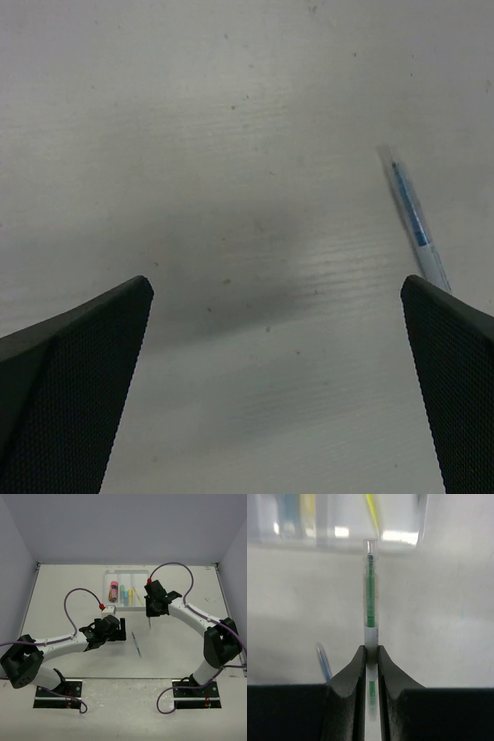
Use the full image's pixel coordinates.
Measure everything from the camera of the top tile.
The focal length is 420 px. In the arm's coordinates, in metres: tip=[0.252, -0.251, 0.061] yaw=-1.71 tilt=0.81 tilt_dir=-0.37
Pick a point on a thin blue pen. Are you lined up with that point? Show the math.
Thin blue pen: at (416, 220)
Spot straight below the gripper: (248, 283)
Error right in the picture ≈ 0.089 m
Error up in the picture ≈ 0.031 m
Picture right, in the arm's axes = (cos(yaw), sin(yaw)) = (cos(-1.71), sin(-1.71)) = (-0.139, -0.990)
Picture up, in the arm's axes = (-sin(yaw), cos(yaw)) = (0.990, -0.139)
Move = error right * picture right + error up * picture up = 0.089 * (-0.139, -0.990) + 0.031 * (0.990, -0.139) = (0.018, -0.092) m
New position = tip + move = (0.252, -0.251) + (0.018, -0.092) = (0.270, -0.343) m
Distance to move = sqrt(0.018^2 + (-0.092)^2) = 0.094 m
Lined up (within 0.02 m)? 0.094 >= 0.02, so no
